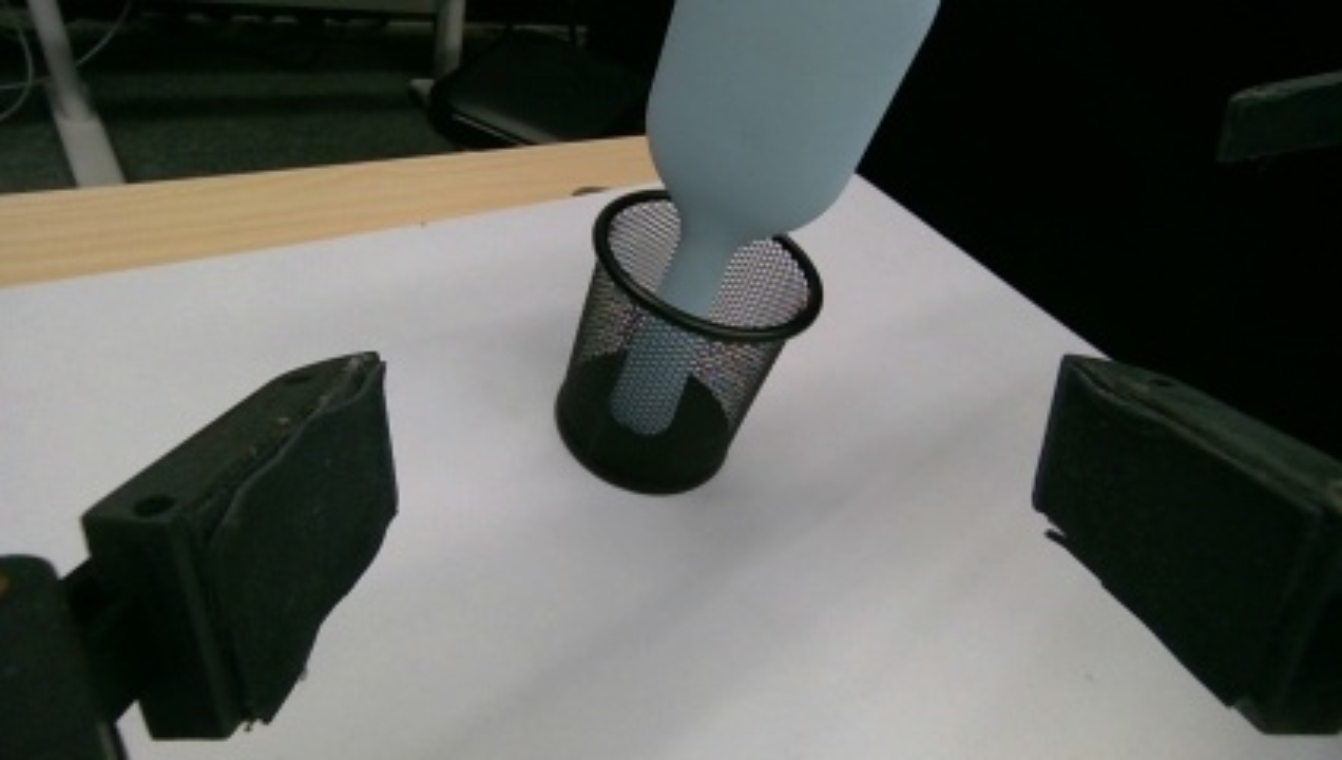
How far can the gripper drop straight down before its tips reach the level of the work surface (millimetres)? The tool tip's height over the work surface is 163 mm.
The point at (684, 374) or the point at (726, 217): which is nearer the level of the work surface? The one that's lower is the point at (684, 374).
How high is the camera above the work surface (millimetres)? The lens's height over the work surface is 236 mm.
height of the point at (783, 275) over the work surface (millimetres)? The point at (783, 275) is 88 mm above the work surface.
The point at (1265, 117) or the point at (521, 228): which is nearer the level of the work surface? The one that's lower is the point at (521, 228).
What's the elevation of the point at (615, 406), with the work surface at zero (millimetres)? Measured up from the work surface, the point at (615, 406) is at 42 mm.
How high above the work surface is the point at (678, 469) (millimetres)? Relative to the work surface, the height of the point at (678, 469) is 17 mm.
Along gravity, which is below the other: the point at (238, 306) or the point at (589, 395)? The one that's lower is the point at (238, 306).
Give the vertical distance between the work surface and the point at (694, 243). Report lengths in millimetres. The point at (694, 243) is 104 mm above the work surface.
